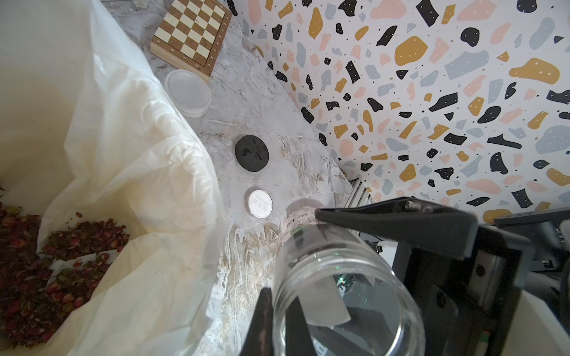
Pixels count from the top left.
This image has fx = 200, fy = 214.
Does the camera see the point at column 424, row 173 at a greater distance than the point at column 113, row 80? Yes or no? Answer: Yes.
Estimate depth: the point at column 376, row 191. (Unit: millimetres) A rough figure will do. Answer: Approximately 728 millimetres.
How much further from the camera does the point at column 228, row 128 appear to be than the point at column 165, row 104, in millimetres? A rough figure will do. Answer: Approximately 372 millimetres.
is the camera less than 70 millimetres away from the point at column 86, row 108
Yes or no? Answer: No.
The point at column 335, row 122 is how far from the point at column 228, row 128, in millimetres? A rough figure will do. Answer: Approximately 362 millimetres.
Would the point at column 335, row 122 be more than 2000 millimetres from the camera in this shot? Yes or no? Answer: No.
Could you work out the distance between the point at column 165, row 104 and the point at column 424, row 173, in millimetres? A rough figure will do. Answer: Approximately 706 millimetres.
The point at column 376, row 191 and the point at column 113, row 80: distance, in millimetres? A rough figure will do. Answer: Approximately 762 millimetres.
